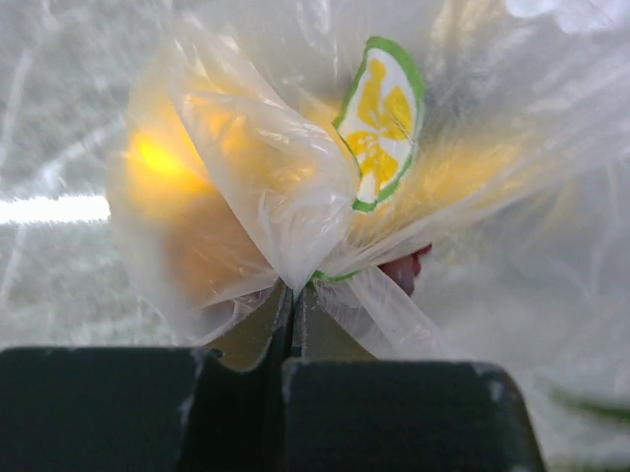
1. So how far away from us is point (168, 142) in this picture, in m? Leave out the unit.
0.235
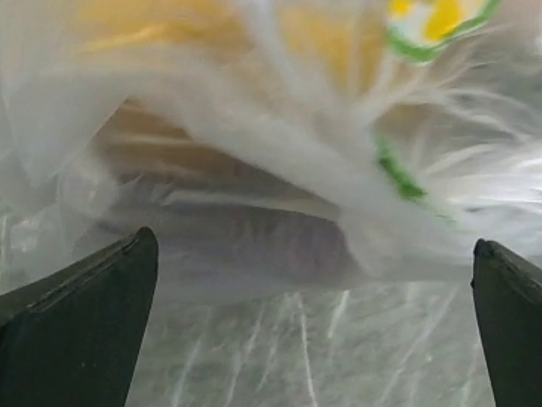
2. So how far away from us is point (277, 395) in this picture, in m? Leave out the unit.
0.329
